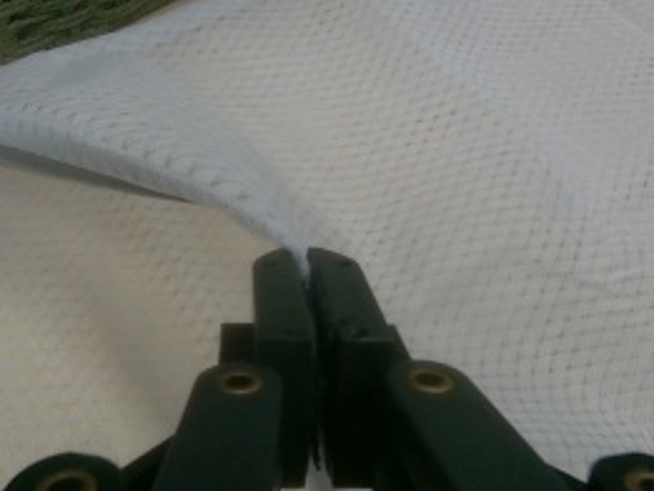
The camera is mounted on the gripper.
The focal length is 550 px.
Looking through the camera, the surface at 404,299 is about 206 millimeters away.
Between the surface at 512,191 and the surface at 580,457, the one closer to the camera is the surface at 580,457.
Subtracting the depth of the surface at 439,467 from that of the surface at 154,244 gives 137 millimeters.
